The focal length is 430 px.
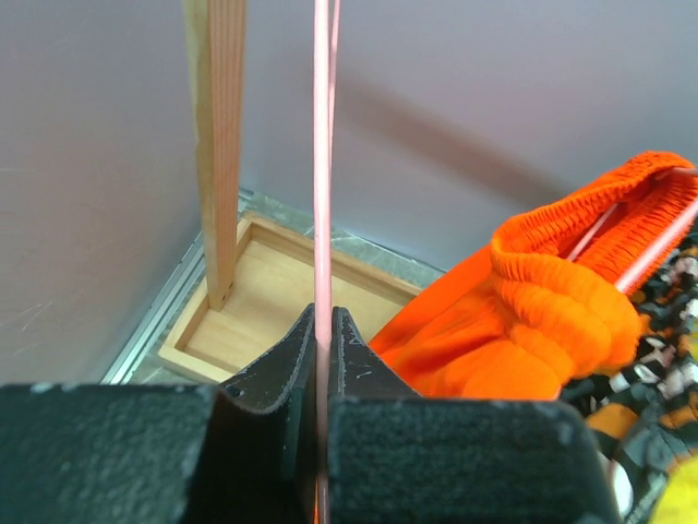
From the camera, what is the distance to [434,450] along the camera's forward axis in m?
0.031

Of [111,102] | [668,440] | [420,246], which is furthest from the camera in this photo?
[420,246]

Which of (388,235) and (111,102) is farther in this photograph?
(388,235)

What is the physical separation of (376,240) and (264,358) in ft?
2.098

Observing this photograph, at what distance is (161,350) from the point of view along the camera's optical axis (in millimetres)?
509

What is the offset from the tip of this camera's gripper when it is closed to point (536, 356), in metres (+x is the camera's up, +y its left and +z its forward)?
(-0.020, -0.083, 0.024)

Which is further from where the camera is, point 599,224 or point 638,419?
point 599,224

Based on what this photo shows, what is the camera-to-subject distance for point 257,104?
561 millimetres

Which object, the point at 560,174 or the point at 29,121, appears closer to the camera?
the point at 29,121

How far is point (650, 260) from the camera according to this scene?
0.980 ft

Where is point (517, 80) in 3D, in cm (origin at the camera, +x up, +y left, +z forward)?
(18.7, -17.2, 43.0)

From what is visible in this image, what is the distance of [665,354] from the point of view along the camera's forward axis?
248 mm

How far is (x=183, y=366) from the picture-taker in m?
0.505

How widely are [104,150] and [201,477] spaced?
389mm

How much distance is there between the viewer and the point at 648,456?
0.207m

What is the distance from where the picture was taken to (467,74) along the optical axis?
44.1cm

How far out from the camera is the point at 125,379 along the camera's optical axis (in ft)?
1.753

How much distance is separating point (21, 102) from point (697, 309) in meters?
0.431

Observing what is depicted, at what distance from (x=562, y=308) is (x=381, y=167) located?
441mm

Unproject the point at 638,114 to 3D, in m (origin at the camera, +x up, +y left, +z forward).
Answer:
(0.148, -0.286, 0.415)

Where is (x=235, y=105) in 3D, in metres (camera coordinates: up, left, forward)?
(0.117, 0.083, 0.312)

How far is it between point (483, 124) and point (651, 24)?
16.9 cm

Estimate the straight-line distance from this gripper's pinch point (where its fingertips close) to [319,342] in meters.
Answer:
0.043

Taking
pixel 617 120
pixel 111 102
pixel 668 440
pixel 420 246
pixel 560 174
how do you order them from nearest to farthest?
pixel 668 440 → pixel 111 102 → pixel 617 120 → pixel 560 174 → pixel 420 246

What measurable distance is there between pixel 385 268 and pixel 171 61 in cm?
43.1

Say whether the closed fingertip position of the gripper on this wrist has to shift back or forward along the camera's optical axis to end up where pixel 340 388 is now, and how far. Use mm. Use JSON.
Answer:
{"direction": "back", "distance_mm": 71}

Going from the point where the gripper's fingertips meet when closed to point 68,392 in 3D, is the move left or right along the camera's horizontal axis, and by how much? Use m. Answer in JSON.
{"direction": "left", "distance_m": 0.017}
